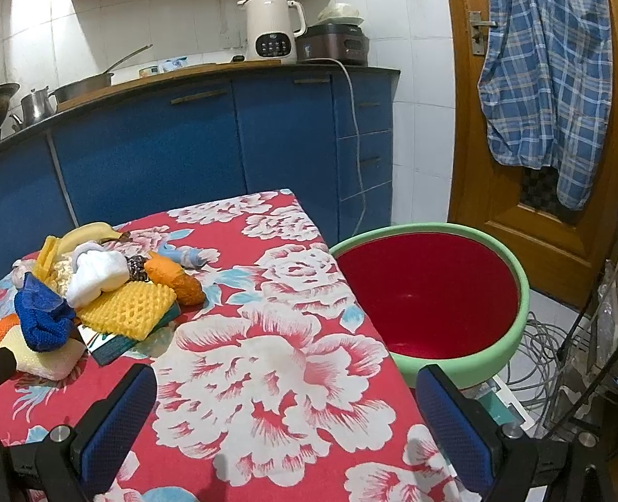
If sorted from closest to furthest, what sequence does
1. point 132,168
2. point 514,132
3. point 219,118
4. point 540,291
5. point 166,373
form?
point 166,373 → point 132,168 → point 219,118 → point 514,132 → point 540,291

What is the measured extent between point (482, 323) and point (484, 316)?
0.013 metres

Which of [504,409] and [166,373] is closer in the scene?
[166,373]

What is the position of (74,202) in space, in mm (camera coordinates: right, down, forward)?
(-510, -119, 530)

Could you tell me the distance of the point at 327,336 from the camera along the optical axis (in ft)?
0.736

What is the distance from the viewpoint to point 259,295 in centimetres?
27.4

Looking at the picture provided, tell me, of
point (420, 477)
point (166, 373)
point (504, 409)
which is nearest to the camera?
point (420, 477)

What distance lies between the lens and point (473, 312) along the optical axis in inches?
14.85

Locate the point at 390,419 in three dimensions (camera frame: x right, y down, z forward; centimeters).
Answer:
(5.0, 9.8, 15.9)

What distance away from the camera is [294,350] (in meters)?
0.214

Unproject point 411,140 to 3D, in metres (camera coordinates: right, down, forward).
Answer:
(0.449, -0.487, 1.239)

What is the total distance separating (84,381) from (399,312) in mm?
427

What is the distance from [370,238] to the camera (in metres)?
0.411

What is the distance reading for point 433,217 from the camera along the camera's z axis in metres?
1.318

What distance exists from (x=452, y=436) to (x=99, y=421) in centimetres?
10.5

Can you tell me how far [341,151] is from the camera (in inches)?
42.36

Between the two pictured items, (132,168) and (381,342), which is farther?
(132,168)

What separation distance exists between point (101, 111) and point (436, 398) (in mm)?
734

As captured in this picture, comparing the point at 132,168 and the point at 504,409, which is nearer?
the point at 504,409

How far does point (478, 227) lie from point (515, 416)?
92.9cm

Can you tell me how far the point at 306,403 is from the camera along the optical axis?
0.174 m

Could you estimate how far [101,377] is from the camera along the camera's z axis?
0.189 metres

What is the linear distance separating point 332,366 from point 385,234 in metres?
0.253
